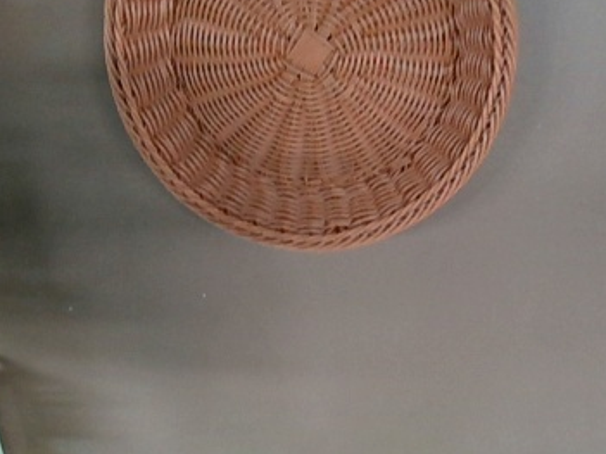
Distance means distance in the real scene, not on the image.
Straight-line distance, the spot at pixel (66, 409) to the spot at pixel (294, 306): 28 centimeters.
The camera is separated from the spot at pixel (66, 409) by 69 centimeters.
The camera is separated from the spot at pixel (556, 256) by 56 centimeters.
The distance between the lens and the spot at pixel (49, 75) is 56 centimeters.
